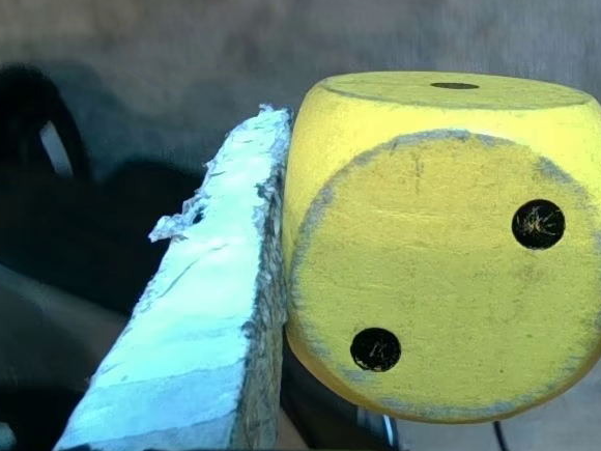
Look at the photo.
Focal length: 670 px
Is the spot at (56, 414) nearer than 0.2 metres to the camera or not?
nope

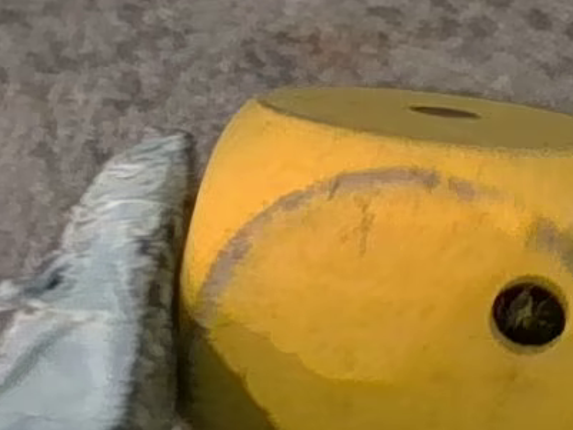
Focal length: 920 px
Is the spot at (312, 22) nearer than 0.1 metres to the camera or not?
nope

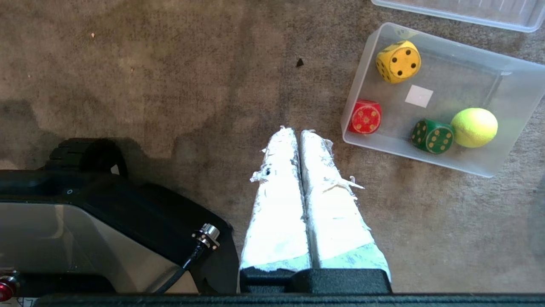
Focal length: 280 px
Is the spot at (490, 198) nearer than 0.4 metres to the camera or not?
nope

